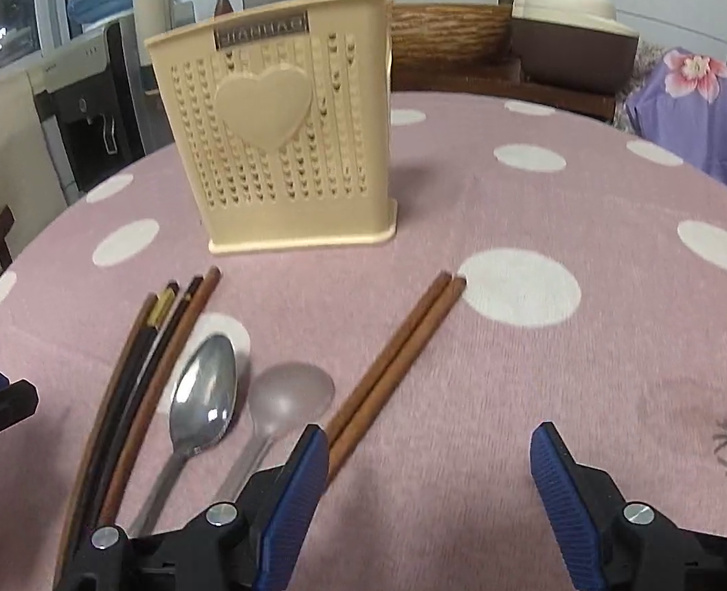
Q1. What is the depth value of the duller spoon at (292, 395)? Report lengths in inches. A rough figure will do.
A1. Approx. 7 inches.

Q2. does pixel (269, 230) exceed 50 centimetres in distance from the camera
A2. No.

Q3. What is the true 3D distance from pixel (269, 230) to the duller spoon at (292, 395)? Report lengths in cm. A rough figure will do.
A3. Approx. 13 centimetres.

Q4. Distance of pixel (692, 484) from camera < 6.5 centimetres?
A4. No.

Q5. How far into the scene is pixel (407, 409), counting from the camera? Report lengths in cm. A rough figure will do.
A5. Approx. 17 centimetres.

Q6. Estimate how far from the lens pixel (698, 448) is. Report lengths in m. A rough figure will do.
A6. Approx. 0.13 metres.

